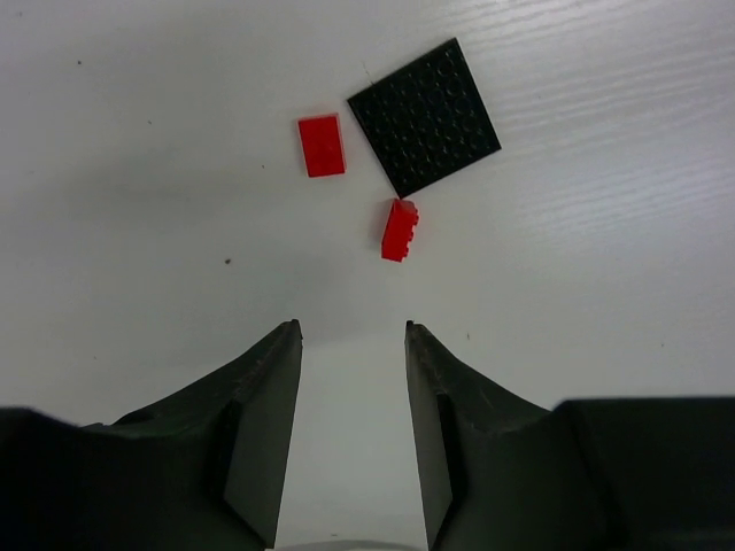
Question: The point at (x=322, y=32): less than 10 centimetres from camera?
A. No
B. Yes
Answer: A. No

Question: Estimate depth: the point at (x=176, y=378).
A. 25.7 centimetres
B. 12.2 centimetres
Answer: A. 25.7 centimetres

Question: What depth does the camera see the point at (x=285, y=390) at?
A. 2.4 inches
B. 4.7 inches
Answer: B. 4.7 inches

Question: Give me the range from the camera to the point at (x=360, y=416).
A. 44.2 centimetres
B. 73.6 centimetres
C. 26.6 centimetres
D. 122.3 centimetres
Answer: C. 26.6 centimetres

